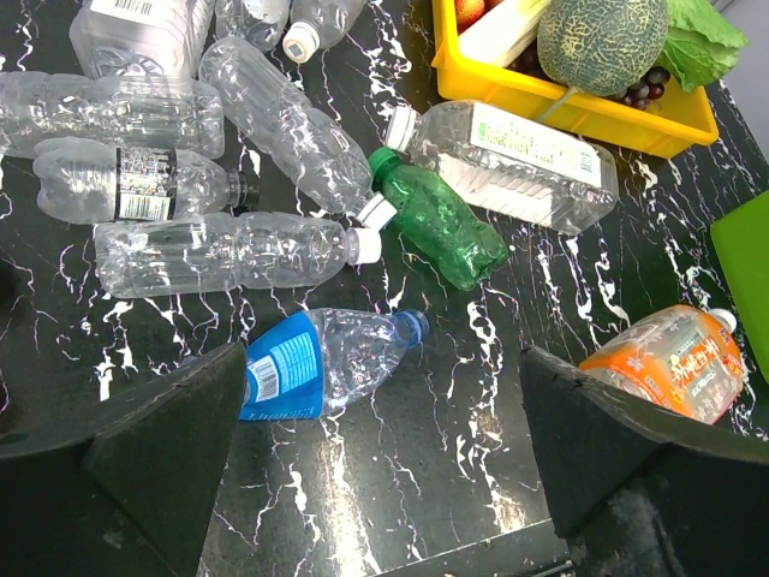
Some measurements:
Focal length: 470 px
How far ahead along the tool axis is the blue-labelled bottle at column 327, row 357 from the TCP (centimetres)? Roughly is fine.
10 cm
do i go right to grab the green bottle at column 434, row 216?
yep
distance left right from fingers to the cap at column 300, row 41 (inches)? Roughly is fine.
left by 3 in
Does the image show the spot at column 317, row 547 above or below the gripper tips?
below
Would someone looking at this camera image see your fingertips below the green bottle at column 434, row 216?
yep
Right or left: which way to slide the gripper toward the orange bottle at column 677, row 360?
right
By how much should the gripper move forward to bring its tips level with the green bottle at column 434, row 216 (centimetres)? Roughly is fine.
24 cm
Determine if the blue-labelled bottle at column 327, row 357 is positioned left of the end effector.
yep
